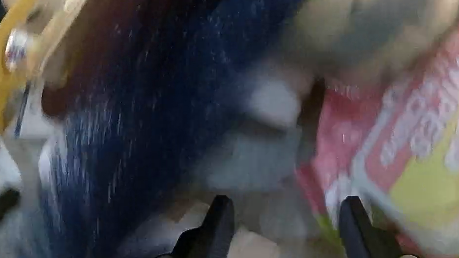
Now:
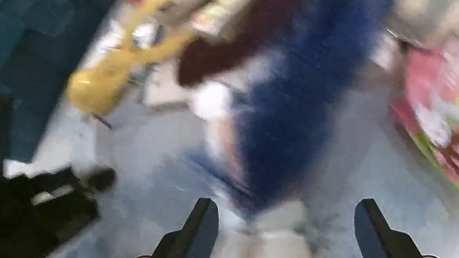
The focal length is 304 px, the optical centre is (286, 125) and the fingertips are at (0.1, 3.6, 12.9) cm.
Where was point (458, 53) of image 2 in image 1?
[408, 106]
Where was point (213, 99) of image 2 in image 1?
[50, 146]
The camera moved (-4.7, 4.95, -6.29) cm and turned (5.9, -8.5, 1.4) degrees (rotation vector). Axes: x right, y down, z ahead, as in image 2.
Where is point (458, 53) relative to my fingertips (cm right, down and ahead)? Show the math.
Match in image 1: (408, 106)
Lens distortion: too large to triangulate
Estimated depth ~ 16.7 cm
Right of the camera ~ 10.9 cm
Down from the camera ~ -4.6 cm
From the fingertips = (right, down, depth) - fingertips = (10.9, -4.6, 16.7) - (0.1, 3.6, 12.9) = (10.8, -8.2, 3.8) cm
Between the fingers? no
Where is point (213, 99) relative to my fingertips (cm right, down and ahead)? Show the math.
Match in image 1: (50, 146)
Lens distortion: too large to triangulate
Estimated depth ~ 19.4 cm
Right of the camera = (x - centre x) * depth / focal length = (213 - 286) * 19.4 / 304 = -4.7 cm
Down from the camera = (y - centre y) * depth / focal length = (99 - 125) * 19.4 / 304 = -1.7 cm
From the fingertips = (right, down, depth) - fingertips = (-4.7, -1.7, 19.4) - (0.1, 3.6, 12.9) = (-4.8, -5.3, 6.5) cm
Between the fingers? no
